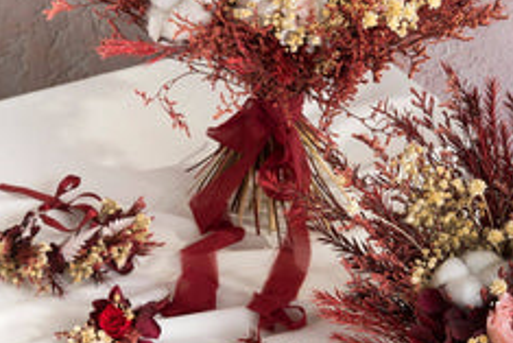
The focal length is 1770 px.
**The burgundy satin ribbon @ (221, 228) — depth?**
1284 millimeters

